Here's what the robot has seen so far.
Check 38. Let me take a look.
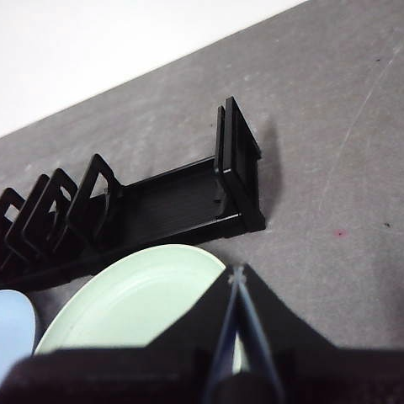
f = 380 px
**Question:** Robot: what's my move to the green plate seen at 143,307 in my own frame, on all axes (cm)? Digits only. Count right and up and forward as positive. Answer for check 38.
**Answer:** [-8.8, -14.9, +17.9]

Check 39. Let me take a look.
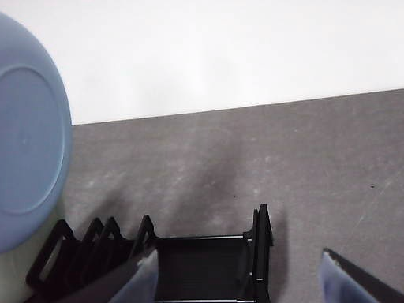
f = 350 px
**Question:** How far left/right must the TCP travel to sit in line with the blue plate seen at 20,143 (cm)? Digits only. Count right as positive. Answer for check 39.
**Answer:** -18.6

